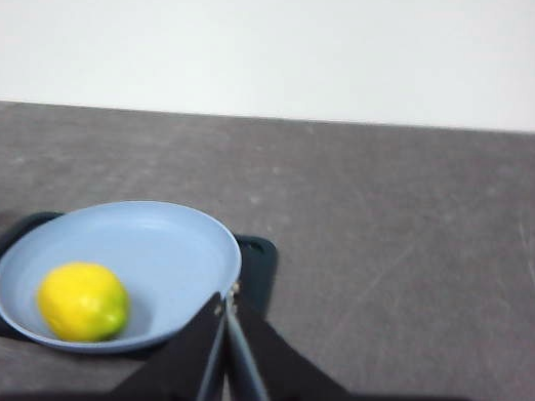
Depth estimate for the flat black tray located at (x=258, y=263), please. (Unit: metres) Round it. About 0.42 metres
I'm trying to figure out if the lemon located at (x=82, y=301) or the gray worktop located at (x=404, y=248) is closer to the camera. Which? The lemon
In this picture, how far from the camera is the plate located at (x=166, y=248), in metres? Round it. About 0.43 metres
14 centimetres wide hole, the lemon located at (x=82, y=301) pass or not Yes
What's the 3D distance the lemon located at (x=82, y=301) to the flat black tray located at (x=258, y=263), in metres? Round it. About 0.17 metres
